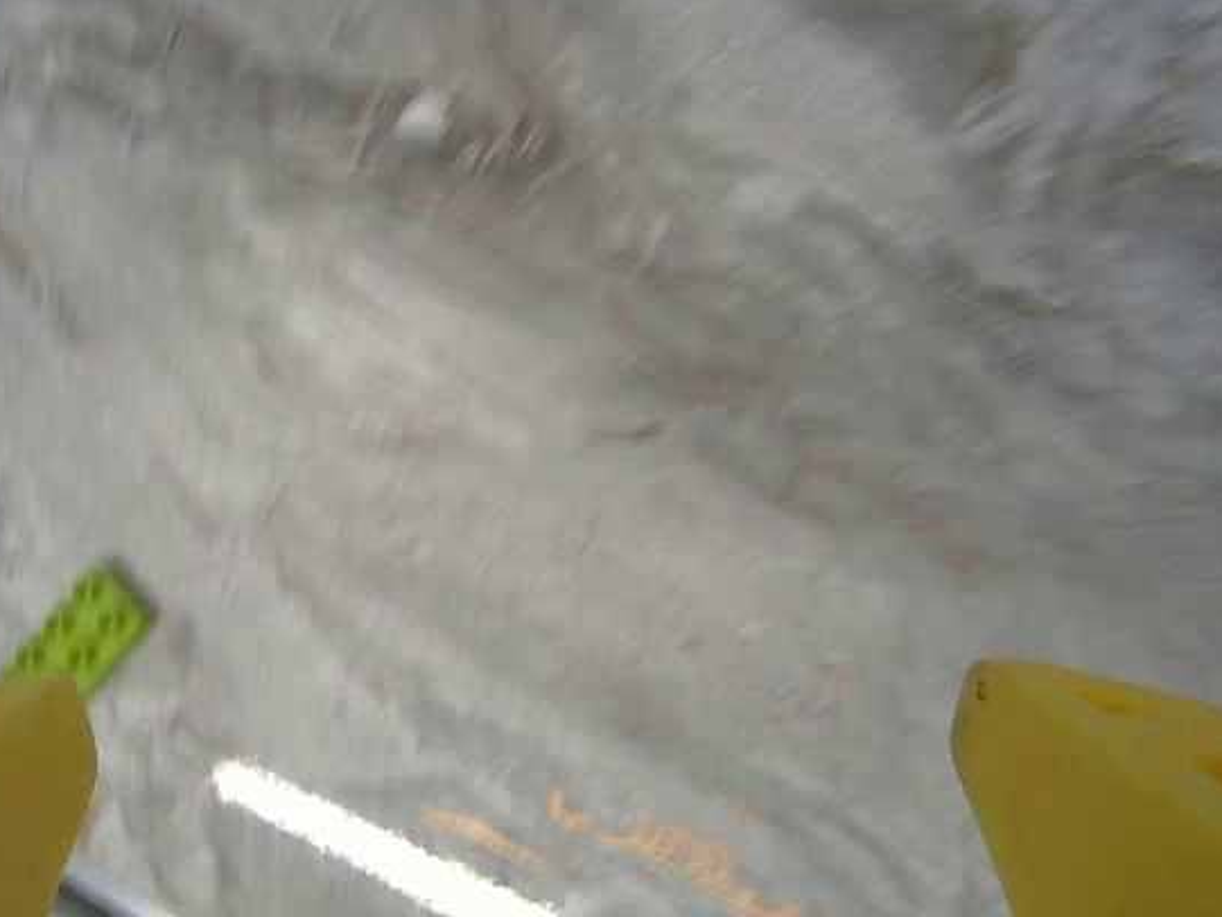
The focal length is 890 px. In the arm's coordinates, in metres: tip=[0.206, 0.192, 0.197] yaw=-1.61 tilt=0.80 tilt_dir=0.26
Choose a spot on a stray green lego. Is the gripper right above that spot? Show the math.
Stray green lego: pixel (82, 629)
Where the gripper would land: (700, 675)
Offset right in the image ≈ -0.216 m
Offset up in the image ≈ 0.018 m
Image right, in the arm's axes = (cos(yaw), sin(yaw)) = (cos(-1.61), sin(-1.61)) = (-0.039, -0.999)
Image up, in the arm's axes = (-sin(yaw), cos(yaw)) = (0.999, -0.039)
Move = offset right × image right + offset up × image up = -0.216 × (-0.039, -0.999) + 0.018 × (0.999, -0.039) = (0.026, 0.215) m
Target = tip + move = (0.206, 0.192) + (0.026, 0.215) = (0.232, 0.407) m
Distance to move = √(0.026² + 0.215²) = 0.217 m
Lined up (within 0.02 m)? 0.217 ≥ 0.02, so no
